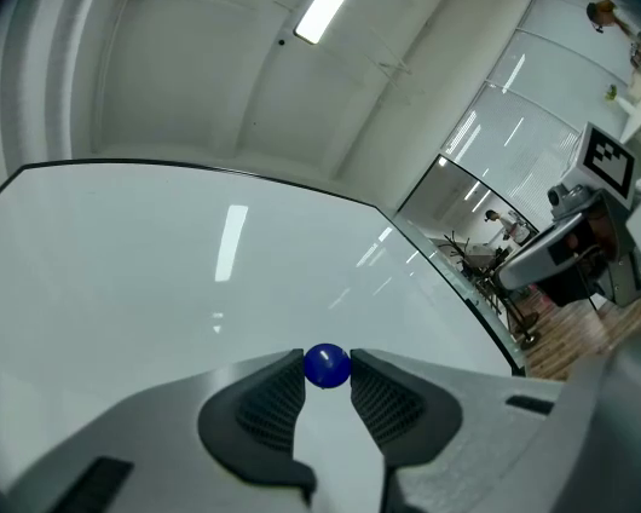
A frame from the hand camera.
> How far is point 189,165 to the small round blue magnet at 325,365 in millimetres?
Around 491 mm
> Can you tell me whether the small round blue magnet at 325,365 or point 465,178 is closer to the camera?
The small round blue magnet at 325,365
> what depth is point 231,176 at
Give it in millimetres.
Around 401 mm
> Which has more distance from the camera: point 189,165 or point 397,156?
Point 397,156
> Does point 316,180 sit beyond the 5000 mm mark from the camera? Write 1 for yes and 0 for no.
0
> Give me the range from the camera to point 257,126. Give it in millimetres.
Around 1729 mm
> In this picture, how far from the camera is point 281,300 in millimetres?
Around 227 mm
